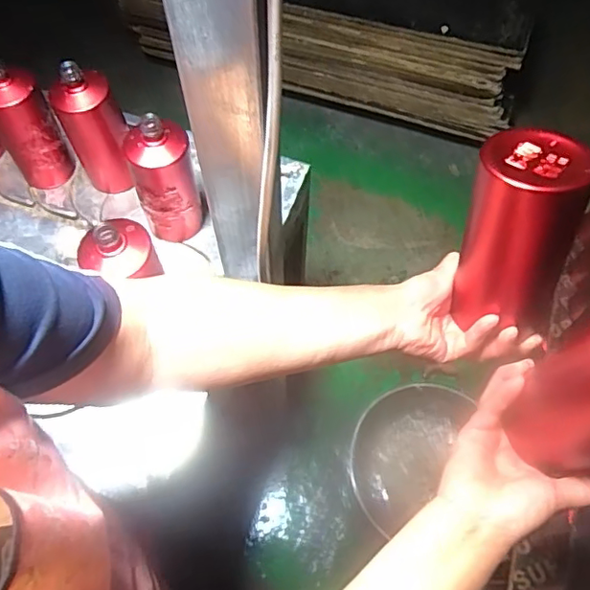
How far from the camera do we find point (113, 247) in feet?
2.012

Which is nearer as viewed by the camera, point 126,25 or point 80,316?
point 80,316

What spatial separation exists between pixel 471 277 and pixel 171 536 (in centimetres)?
111.7

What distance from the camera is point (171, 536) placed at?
135.7 centimetres

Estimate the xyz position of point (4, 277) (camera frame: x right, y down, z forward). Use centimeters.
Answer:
(-15.6, -1.0, 30.3)

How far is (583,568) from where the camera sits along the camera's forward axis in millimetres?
817

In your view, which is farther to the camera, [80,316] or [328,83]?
[328,83]

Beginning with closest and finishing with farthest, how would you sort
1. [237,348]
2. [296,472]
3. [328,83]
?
[237,348], [296,472], [328,83]

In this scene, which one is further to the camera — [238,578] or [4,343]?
[238,578]

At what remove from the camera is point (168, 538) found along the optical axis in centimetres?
135.3

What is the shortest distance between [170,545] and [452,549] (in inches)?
43.66

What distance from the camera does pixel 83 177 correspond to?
2.914 feet

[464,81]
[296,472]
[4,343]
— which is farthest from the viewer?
[464,81]

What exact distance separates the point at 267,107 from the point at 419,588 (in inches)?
12.93

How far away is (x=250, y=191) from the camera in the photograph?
1.504 feet

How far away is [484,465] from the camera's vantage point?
1.453 ft

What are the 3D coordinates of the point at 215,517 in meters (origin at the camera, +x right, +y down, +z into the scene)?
(-0.183, 0.506, 1.334)

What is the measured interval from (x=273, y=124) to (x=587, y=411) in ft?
0.912

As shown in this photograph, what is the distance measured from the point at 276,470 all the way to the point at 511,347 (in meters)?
0.983

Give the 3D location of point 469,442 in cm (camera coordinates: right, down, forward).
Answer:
(13.6, 11.4, 45.4)

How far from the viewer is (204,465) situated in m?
1.414

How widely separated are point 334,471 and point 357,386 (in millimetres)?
211

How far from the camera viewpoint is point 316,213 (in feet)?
5.715
